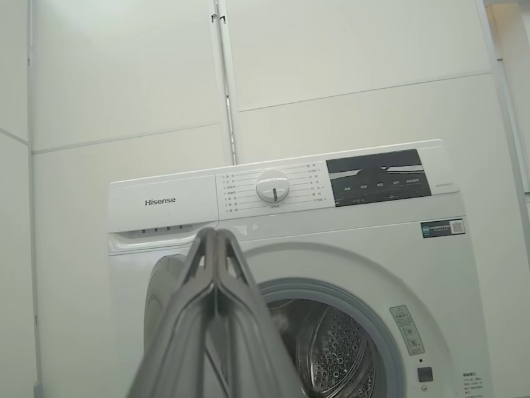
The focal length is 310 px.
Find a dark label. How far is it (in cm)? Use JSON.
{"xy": [442, 228], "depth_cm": 42.9}
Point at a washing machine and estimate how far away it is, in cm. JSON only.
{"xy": [346, 220], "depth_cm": 44.6}
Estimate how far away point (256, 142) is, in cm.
100.5
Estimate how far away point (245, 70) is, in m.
1.024
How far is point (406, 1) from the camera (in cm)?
96.4
